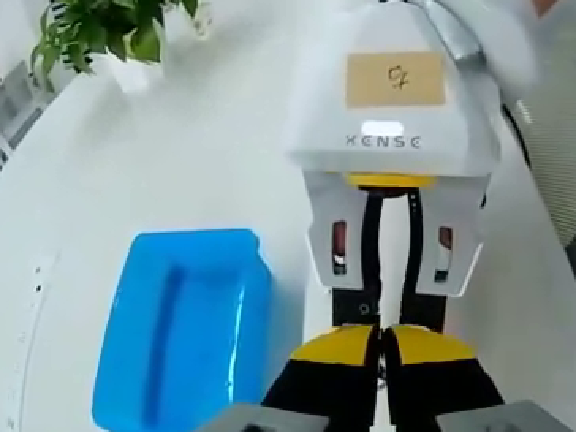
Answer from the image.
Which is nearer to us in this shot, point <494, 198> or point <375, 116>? Point <375, 116>.
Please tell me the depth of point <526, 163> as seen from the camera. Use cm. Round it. Approximately 26 centimetres.
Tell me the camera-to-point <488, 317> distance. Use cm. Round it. Approximately 20 centimetres.
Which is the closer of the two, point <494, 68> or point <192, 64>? Point <494, 68>.
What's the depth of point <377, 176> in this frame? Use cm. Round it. Approximately 9 centimetres.
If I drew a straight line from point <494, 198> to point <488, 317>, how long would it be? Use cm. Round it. Approximately 11 centimetres.
